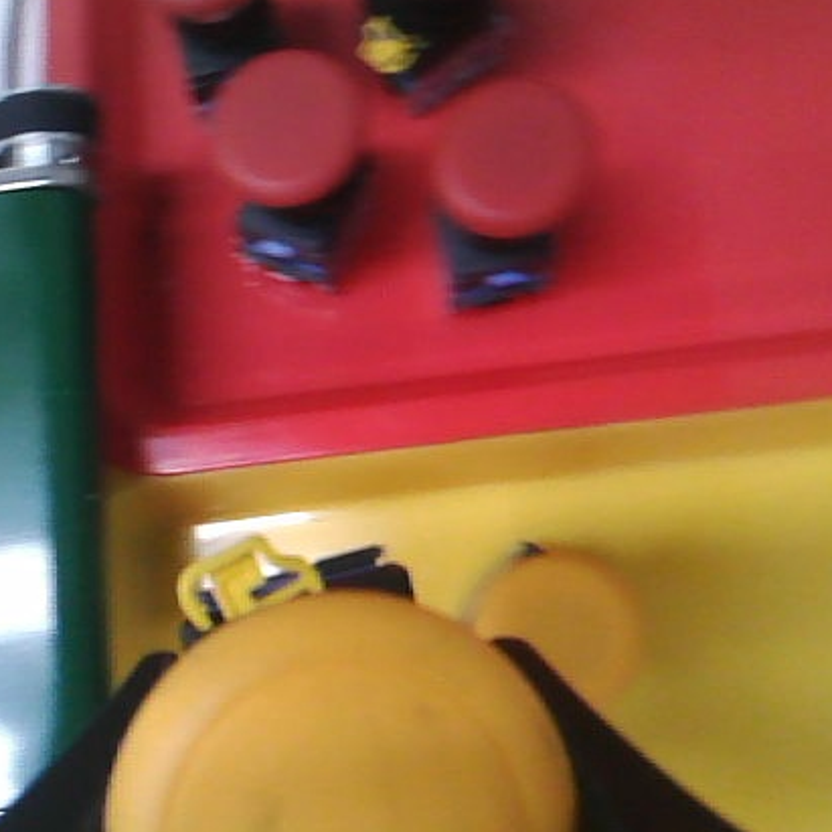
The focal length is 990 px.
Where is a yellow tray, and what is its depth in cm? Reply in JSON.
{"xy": [798, 541], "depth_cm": 29.5}
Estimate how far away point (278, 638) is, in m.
0.086
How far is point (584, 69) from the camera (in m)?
0.316
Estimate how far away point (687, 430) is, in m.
0.297
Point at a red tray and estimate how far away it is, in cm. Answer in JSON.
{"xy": [774, 233], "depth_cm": 30.6}
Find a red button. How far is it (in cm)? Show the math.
Location: (515, 156)
Edges: (492, 235), (535, 83)
Apparent size = √((535 - 492)² + (235 - 83)²) = 158 px
True size ≈ 3.7 cm
Depth = focal length · true size / apparent size = 990 · 3.7 / 158 = 23.2 cm
